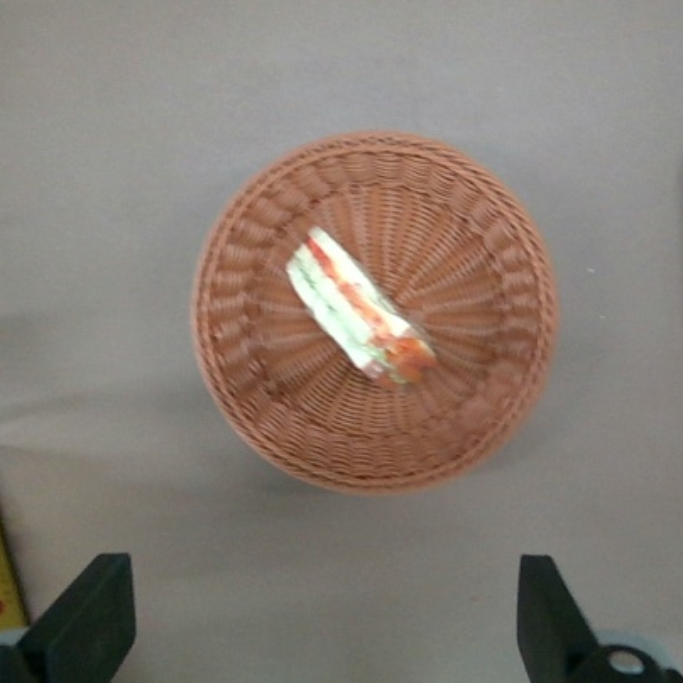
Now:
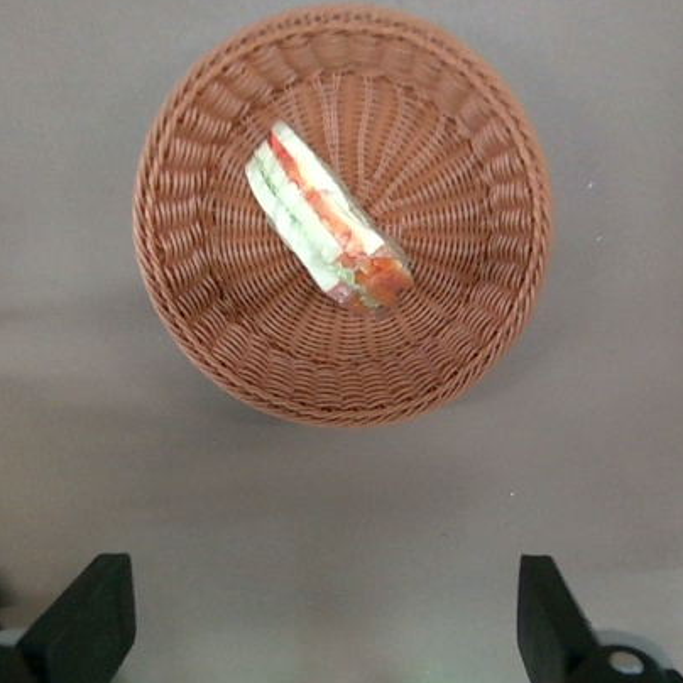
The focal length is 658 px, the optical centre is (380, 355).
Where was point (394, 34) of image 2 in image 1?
[412, 153]
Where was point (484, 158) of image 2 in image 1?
[494, 250]
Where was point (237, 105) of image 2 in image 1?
[279, 214]
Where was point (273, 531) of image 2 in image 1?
[312, 598]
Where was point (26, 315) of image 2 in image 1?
[94, 399]
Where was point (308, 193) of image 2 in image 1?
[342, 286]
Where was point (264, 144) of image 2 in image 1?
[303, 246]
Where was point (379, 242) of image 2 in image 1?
[405, 326]
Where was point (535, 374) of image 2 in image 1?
[552, 442]
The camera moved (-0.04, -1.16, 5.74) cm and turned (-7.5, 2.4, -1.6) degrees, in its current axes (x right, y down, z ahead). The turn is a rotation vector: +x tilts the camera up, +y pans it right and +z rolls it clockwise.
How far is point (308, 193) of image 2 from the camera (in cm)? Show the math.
Same point in image 1: (342, 286)
Lens distortion: small
Without the rotation = (342, 286) rotated by (7.5, -2.4, 1.6) degrees = (316, 195)
Shift in x = 316 - 308 = 8 px, too small to triangulate
Estimated depth: about 42.3 cm
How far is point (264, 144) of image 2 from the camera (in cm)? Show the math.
Same point in image 1: (303, 246)
Lens distortion: small
Without the rotation = (303, 246) rotated by (7.5, -2.4, 1.6) degrees = (276, 151)
Shift in x = 276 - 264 = 12 px
Pixels from centre = 276 - 380 = -104 px
Depth = (focal length * move right - pixels from centre * move ahead) / shift = (658 * (-0.04) - (-104) * 5.74) / 12 = (-26.32 - (-596.96)) / 12 = 570.64 / 12 = 47.6 cm
